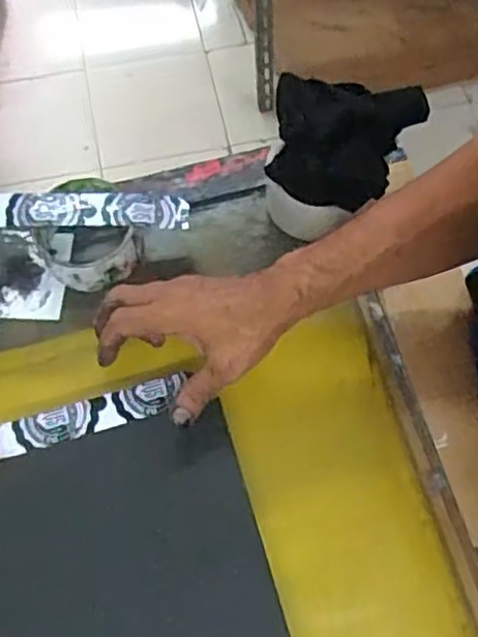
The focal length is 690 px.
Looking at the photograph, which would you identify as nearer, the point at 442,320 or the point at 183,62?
the point at 442,320

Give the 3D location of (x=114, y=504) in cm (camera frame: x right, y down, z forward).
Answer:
(-9.1, 13.7, 52.0)

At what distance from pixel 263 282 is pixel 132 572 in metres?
0.228

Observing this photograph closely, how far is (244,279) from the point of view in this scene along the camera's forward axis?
1.689 ft

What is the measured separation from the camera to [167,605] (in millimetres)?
497

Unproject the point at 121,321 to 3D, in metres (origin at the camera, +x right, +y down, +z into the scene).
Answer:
(-0.085, 0.002, 0.509)

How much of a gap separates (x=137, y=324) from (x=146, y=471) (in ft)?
0.366

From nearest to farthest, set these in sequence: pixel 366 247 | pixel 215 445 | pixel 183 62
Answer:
pixel 366 247
pixel 215 445
pixel 183 62

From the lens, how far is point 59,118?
1.556 metres

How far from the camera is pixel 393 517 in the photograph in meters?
0.556

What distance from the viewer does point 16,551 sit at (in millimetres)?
505

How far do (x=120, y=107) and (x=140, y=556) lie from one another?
1260 mm

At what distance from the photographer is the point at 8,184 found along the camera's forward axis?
154.9 centimetres

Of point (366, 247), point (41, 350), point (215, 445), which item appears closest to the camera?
point (366, 247)

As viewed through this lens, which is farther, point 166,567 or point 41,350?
point 41,350

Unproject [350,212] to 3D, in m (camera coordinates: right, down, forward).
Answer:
(0.089, -0.085, 0.552)

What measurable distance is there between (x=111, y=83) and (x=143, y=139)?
0.480 feet

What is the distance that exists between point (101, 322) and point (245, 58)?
51.63 inches

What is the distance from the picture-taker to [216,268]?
1.970 feet

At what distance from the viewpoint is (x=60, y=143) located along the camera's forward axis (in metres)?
1.566

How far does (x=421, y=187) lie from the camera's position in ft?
1.578

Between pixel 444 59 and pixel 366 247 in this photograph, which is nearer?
pixel 366 247

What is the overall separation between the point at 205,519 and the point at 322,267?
0.205 metres
